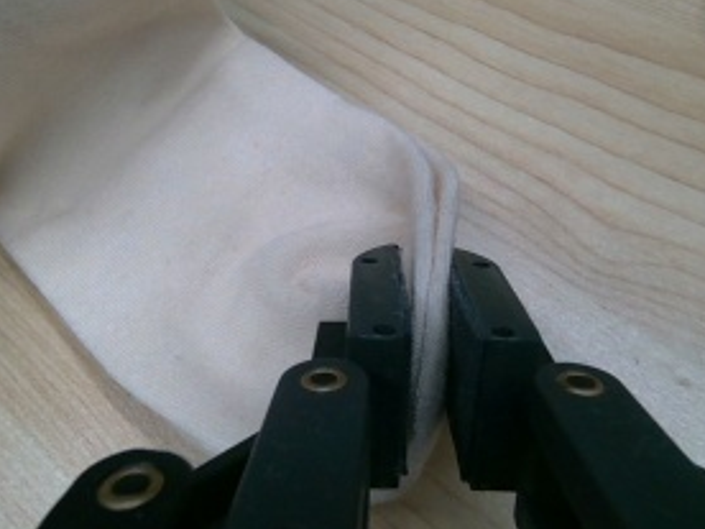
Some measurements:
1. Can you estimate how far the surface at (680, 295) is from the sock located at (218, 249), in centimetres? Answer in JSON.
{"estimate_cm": 9.5}
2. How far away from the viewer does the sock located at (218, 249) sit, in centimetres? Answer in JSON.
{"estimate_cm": 11.4}
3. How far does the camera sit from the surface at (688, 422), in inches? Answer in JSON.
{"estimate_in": 3.9}
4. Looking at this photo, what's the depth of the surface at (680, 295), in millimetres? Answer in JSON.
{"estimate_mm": 112}
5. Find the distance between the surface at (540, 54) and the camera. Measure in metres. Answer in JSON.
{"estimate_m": 0.146}
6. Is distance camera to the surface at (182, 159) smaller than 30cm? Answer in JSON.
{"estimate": true}
